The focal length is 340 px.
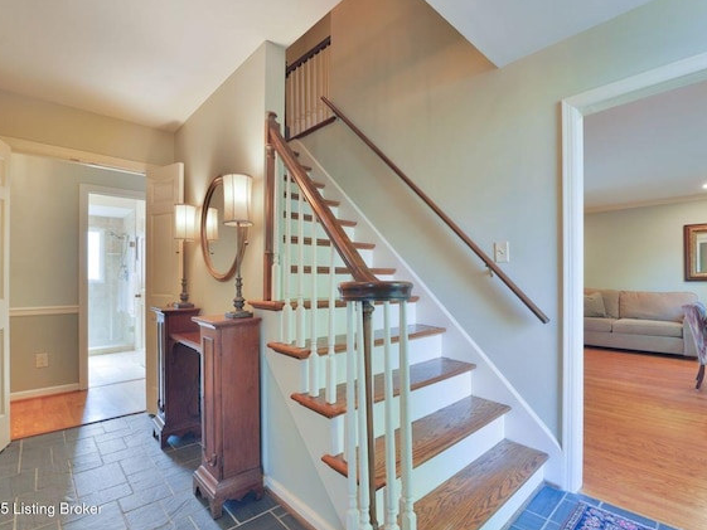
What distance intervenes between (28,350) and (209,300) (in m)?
2.51

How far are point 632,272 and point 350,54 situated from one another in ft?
20.2

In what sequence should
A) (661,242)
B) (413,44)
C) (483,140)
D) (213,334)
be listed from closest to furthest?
(213,334) < (483,140) < (413,44) < (661,242)

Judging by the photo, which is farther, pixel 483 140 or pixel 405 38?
pixel 405 38

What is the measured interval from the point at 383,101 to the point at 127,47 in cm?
181

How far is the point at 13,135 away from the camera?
106 inches

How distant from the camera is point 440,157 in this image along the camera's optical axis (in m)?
2.43

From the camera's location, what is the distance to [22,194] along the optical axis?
3.72 meters

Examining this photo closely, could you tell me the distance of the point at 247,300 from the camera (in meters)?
2.20

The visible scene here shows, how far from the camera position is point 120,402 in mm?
3474

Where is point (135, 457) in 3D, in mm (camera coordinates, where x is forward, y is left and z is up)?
(2363, 1468, -1302)

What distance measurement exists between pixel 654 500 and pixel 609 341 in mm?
4404

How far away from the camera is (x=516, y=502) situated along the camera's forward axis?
1613 mm

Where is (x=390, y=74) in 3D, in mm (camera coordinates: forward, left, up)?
(2838, -309, 1593)

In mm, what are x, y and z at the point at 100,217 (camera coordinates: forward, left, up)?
(5589, 4033, 765)

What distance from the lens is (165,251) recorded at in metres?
3.15

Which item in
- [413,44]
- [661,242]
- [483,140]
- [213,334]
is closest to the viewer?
[213,334]

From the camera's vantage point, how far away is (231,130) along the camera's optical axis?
8.17 feet

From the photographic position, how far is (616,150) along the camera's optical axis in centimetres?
354

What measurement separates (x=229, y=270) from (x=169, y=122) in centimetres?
176

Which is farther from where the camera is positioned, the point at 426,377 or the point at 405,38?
the point at 405,38

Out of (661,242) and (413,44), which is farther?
(661,242)

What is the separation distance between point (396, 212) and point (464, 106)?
35.0 inches
